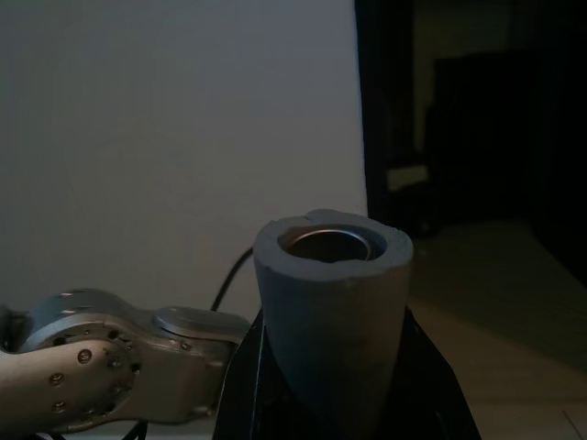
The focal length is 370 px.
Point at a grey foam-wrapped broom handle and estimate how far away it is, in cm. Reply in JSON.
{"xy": [333, 269], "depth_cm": 5.6}
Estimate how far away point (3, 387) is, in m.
0.156
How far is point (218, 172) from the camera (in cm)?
54.7
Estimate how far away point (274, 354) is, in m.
0.066
